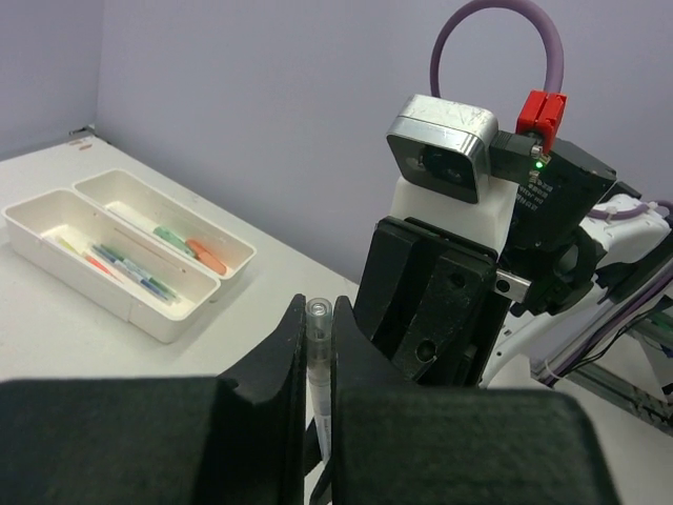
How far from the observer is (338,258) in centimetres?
81.9

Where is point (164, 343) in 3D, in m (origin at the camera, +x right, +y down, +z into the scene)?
(-0.228, 0.112, 0.521)

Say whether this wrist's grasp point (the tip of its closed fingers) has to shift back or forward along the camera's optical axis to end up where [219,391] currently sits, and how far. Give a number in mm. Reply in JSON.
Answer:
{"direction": "back", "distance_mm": 113}

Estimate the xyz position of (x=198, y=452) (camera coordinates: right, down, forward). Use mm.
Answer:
(-11, 15, 31)

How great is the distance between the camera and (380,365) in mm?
85

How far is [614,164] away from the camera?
0.594m

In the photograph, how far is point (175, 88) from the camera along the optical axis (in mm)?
757

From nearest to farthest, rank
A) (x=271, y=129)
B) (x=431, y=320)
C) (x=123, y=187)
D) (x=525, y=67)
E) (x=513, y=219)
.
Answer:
(x=431, y=320) < (x=513, y=219) < (x=525, y=67) < (x=123, y=187) < (x=271, y=129)

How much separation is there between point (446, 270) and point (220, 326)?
46.5 centimetres

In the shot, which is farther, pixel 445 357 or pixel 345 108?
pixel 345 108

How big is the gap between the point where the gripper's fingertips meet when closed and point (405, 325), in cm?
7.0

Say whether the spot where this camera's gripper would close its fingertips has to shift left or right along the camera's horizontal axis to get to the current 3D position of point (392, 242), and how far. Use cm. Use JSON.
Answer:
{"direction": "right", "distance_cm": 3.1}

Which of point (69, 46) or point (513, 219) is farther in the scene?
point (69, 46)

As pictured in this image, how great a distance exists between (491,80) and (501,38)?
55 millimetres

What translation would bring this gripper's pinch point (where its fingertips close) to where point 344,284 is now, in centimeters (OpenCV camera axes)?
(1.1, 2.9, 61.5)

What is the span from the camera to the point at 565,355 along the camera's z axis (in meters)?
0.732

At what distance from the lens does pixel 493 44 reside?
57.4 centimetres

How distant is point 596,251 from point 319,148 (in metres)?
0.509

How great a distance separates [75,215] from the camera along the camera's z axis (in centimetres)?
58.9

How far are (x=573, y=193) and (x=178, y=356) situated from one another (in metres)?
0.474

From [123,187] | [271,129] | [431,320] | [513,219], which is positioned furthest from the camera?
[271,129]

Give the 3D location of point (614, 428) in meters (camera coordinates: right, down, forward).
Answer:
(0.503, 0.320, 0.750)

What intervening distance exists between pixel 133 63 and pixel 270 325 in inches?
22.16

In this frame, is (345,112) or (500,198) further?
(345,112)

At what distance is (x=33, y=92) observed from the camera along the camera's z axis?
683mm

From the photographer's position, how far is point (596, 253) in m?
0.317

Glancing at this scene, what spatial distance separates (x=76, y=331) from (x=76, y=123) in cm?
51.6
